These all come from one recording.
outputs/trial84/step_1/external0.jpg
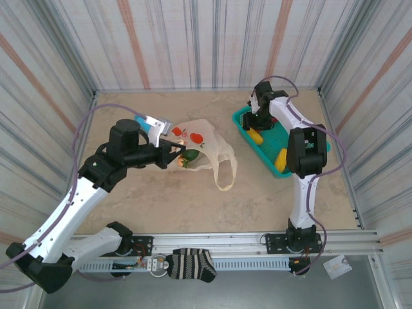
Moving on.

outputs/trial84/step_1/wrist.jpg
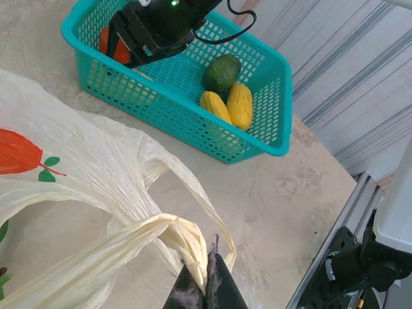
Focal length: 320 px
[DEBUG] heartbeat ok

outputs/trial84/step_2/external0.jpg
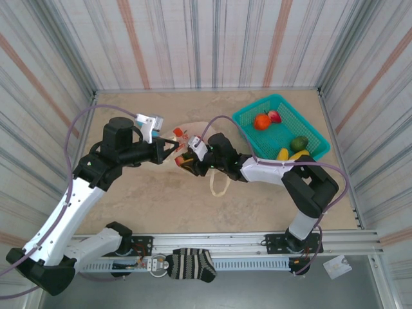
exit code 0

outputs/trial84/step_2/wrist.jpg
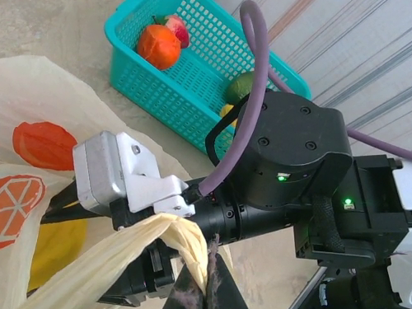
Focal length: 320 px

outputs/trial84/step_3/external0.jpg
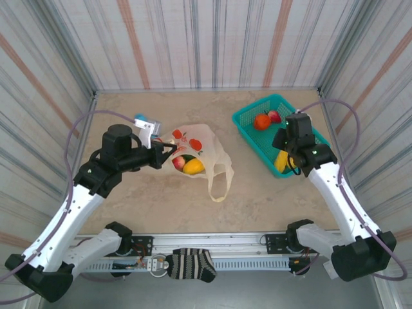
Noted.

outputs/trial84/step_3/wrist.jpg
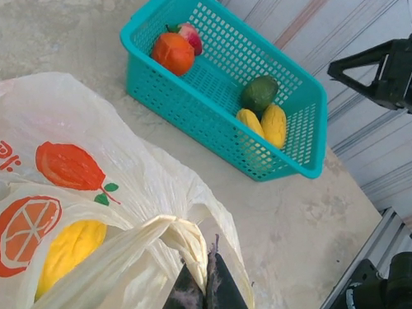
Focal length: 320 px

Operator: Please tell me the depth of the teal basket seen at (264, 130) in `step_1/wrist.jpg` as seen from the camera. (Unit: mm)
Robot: 550
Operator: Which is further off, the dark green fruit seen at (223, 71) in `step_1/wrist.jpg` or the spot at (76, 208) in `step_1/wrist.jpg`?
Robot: dark green fruit seen at (223, 71) in `step_1/wrist.jpg`
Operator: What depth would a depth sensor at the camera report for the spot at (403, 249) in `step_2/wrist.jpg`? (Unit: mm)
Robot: 245
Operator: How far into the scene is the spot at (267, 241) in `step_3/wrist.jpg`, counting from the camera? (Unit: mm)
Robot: 505
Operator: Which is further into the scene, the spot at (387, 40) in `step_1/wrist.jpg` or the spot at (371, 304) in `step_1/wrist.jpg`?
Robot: spot at (387, 40) in `step_1/wrist.jpg`
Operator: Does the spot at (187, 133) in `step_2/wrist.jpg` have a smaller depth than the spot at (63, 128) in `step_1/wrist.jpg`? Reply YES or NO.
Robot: NO
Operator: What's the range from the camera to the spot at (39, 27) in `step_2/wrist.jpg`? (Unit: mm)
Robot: 474
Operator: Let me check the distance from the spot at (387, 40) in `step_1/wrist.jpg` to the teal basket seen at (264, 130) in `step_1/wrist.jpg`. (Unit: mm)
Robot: 325
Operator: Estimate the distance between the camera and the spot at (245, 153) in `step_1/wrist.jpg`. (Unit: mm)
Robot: 495
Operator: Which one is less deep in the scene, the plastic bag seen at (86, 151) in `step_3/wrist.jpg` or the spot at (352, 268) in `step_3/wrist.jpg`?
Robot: plastic bag seen at (86, 151) in `step_3/wrist.jpg`
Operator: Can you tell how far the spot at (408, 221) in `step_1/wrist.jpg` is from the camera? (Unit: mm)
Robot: 410
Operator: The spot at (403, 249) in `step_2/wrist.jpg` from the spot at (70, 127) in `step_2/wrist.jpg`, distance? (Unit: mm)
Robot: 289
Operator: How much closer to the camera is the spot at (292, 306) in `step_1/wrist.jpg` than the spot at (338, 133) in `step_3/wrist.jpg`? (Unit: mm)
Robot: 316
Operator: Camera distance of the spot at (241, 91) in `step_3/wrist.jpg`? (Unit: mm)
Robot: 669
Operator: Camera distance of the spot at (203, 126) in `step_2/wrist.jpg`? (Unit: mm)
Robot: 479
